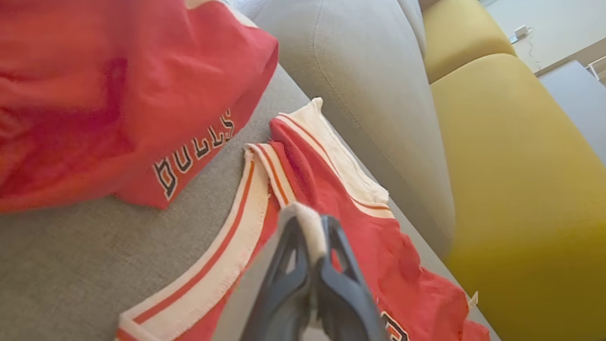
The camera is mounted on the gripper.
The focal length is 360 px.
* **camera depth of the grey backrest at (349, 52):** 65.5 cm.
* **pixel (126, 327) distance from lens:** 14.0 cm.
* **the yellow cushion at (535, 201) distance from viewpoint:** 80.0 cm.
